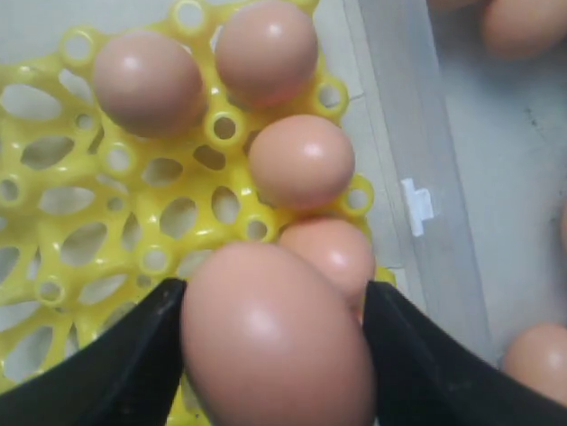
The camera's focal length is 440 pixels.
[INFO] the brown egg at (278, 344) distance from lens: 95 millimetres
[INFO] depth of the point at (505, 57): 217 millimetres
[INFO] Distance (the point at (288, 172), the brown egg at (278, 344)): 93 millimetres
[INFO] camera-to-point at (128, 400) distance: 76 millimetres
